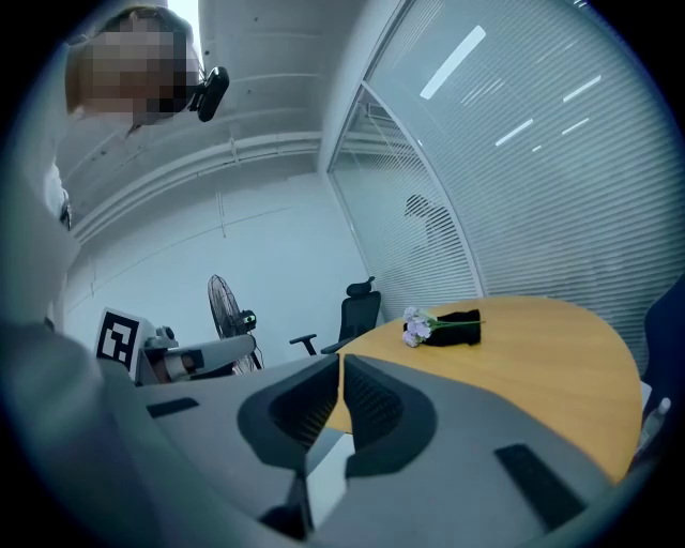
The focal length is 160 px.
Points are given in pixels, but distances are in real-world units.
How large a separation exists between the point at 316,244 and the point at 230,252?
97.8 centimetres

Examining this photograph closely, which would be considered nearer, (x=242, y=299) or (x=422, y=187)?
(x=422, y=187)

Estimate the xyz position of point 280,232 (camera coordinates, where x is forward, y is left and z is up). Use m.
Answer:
(1.746, 0.726, 0.462)

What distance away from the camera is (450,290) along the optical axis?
0.864m

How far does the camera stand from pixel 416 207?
2.975 feet

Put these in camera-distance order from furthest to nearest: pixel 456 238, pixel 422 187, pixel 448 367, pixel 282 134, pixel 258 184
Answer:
pixel 258 184
pixel 282 134
pixel 422 187
pixel 456 238
pixel 448 367

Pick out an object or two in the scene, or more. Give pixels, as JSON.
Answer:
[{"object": "notebook", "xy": [328, 483]}]

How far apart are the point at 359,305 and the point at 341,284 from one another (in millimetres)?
447

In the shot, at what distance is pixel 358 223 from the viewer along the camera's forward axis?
1635 mm

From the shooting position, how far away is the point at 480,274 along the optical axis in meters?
0.671

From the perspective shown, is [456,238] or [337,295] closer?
[456,238]

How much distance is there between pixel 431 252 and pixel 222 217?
217.3cm

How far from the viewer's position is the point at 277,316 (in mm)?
1577

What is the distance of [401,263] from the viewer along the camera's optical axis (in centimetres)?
120.6

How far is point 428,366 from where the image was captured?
403mm

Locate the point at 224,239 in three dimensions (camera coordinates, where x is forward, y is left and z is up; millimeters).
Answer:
(1561, 1365, 385)

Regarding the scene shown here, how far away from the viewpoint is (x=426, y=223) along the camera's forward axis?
883mm

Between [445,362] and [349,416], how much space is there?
30.5 centimetres
